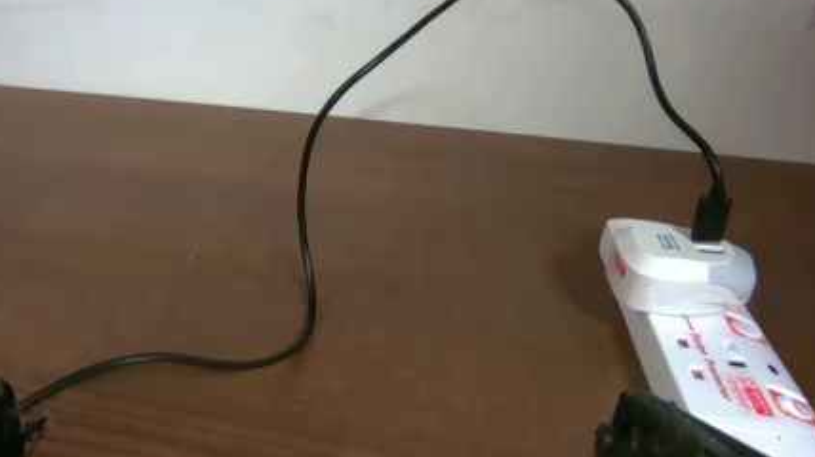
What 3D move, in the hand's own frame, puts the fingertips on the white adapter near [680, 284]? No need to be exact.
0.19 m right / 0.11 m down / 0.21 m forward.
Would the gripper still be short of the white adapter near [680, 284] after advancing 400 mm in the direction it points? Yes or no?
no
